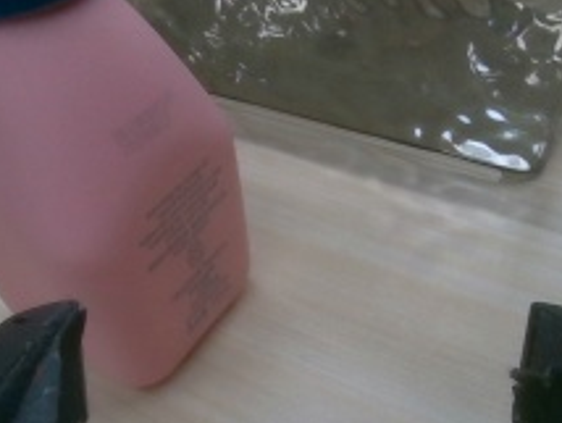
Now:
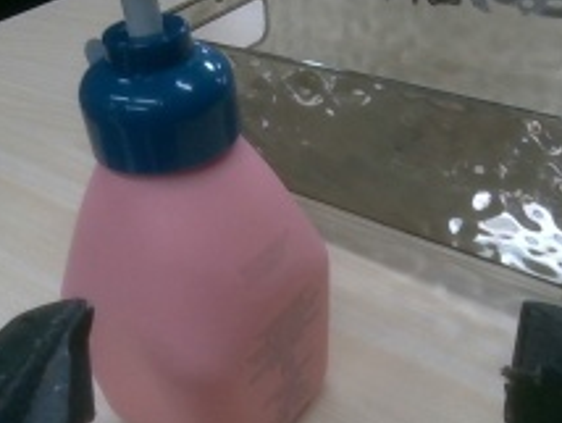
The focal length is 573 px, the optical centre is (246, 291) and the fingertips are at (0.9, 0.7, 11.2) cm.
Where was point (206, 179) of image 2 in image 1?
[61, 24]
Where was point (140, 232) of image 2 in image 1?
out of view
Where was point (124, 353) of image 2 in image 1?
out of view
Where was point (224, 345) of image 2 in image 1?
[109, 224]
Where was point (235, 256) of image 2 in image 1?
[107, 117]
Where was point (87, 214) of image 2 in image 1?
out of view
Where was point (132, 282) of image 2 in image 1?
out of view
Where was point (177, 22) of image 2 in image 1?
out of view
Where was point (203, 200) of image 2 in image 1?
[60, 50]
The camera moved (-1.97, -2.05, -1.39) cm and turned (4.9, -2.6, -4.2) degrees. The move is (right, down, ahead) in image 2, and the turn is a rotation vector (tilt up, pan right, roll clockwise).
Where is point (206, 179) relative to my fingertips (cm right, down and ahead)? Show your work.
Same point in image 1: (61, 24)
Lens distortion: small
Without the rotation = (61, 24) rotated by (-4.9, 2.6, 4.2) degrees = (113, 73)
Disparity in y = 73 - 179 = -106 px
Pixels from centre = 73 - 291 = -218 px
Depth = (focal length · move down - pixels from centre · move ahead) / disparity = (573 · (-2.05) - (-218) · (-1.39)) / (-106) = (-1174.65 - 303.02) / (-106) = -1477.67 / (-106) = 13.9 cm
Right of the camera = (x - centre x) · depth / focal length = (206 - 246) · 13.9 / 573 = -1.0 cm
Down from the camera = (y - centre y) · depth / focal length = (179 - 291) · 13.9 / 573 = -2.7 cm
Offset = (right, down, depth) - fingertips = (-1.0, -2.7, 13.9) - (0.9, 0.7, 11.2) = (-1.9, -3.4, 2.7) cm
Would the fingertips close on that exact spot? no
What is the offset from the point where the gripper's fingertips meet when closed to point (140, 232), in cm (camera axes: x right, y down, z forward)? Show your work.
Same point in image 1: out of view, so can't triangulate
Depth by eye ≈ 14.0 cm
Right of the camera = (x - centre x) · depth / focal length = (140 - 246) · 14.0 / 573 = -2.6 cm
Down from the camera = (y - centre y) · depth / focal length = (232 - 291) · 14.0 / 573 = -1.4 cm
Offset = (right, down, depth) - fingertips = (-2.6, -1.4, 14.0) - (0.9, 0.7, 11.2) = (-3.5, -2.1, 2.8) cm
Would the fingertips close on that exact spot? no
